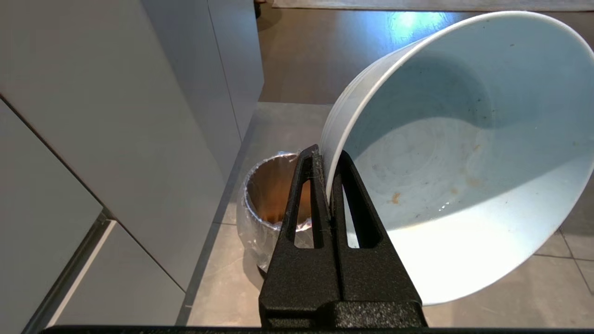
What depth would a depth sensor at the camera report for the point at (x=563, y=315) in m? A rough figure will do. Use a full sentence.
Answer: The depth at the point at (x=563, y=315) is 0.68 metres.
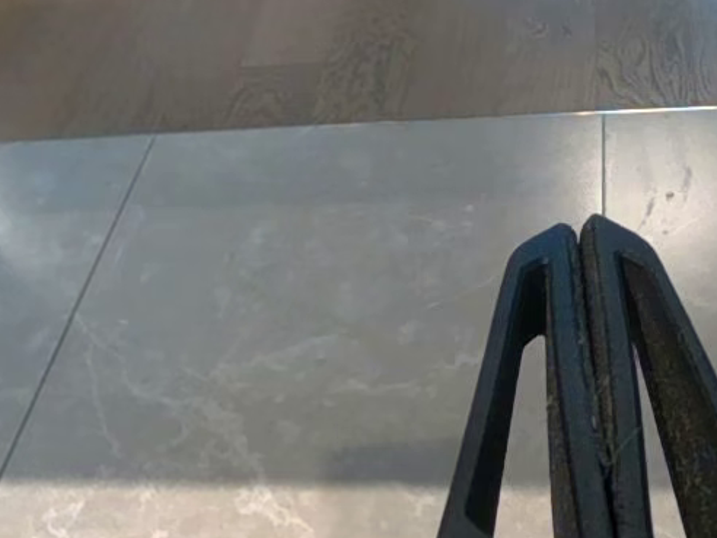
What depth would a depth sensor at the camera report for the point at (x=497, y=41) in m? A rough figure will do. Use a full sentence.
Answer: The depth at the point at (x=497, y=41) is 1.25 metres.
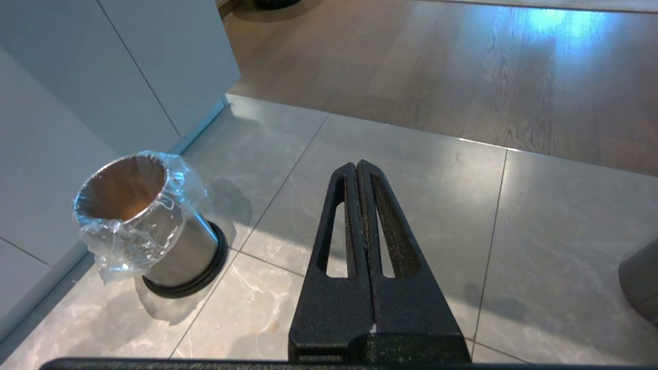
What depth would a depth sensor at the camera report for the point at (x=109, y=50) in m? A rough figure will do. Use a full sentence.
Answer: The depth at the point at (x=109, y=50) is 0.76 metres.
